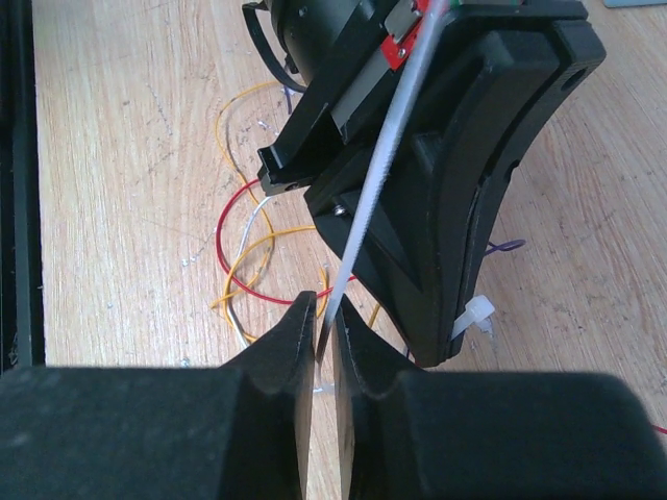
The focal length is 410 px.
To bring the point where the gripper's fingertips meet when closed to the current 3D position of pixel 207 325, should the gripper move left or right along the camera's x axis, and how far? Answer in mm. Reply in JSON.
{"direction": "left", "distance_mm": 69}

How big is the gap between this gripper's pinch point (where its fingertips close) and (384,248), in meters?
0.031

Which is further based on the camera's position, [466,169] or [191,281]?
[191,281]

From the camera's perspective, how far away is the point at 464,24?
8.7cm

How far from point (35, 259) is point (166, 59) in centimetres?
17.1

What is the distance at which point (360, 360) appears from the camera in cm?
8.5

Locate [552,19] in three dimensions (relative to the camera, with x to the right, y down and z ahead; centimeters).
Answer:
(5.5, -6.0, 10.3)

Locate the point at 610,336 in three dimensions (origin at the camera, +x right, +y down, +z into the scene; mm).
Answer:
(149, 46, 220)

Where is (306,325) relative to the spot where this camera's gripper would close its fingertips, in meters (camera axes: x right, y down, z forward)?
(-0.002, 0.002, -0.036)

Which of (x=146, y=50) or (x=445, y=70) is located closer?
(x=445, y=70)

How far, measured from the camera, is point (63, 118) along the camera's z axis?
296mm

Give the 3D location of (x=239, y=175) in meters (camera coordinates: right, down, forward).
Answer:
(-0.063, -0.050, 0.267)

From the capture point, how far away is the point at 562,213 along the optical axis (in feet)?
0.807

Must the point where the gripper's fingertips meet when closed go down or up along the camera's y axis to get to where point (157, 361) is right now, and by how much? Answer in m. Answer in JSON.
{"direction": "down", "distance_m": 0.044}

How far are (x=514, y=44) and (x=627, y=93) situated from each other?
24.5cm

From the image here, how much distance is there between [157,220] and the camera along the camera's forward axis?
26.2 cm

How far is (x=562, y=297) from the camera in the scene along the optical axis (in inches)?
9.03

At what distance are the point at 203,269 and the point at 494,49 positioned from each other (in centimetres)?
20.4

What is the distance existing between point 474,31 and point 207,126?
0.760ft

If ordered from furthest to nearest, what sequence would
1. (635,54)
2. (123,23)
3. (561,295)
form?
(123,23)
(635,54)
(561,295)

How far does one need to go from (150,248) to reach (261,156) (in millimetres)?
142

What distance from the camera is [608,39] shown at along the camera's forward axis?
0.943 ft

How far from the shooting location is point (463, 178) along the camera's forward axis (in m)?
0.119

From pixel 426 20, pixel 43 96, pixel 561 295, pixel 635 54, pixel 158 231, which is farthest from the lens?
pixel 43 96

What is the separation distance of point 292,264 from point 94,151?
167 mm

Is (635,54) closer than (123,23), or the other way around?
(635,54)

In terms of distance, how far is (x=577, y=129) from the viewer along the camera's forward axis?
0.868 feet
